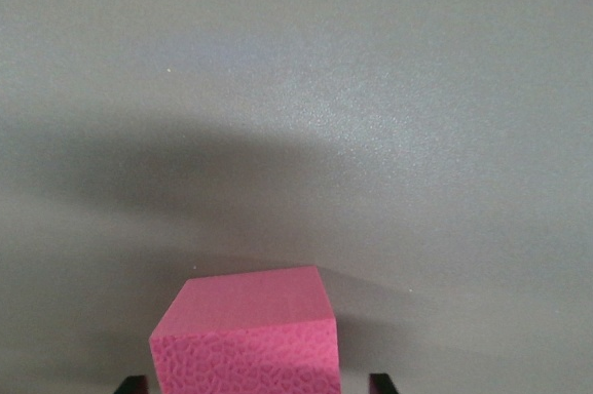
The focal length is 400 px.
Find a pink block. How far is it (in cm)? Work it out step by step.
Location: (246, 353)
Endpoints: (161, 388), (338, 369)
Size in the image = sqrt((338 - 161)^2 + (388 - 369)^2) = 178 px
Physical size: about 5.8 cm
Depth = focal length * physical size / size in the image = 400 * 5.8 / 178 = 13.0 cm
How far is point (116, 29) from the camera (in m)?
0.156
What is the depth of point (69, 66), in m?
0.159
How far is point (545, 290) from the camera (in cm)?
18.4
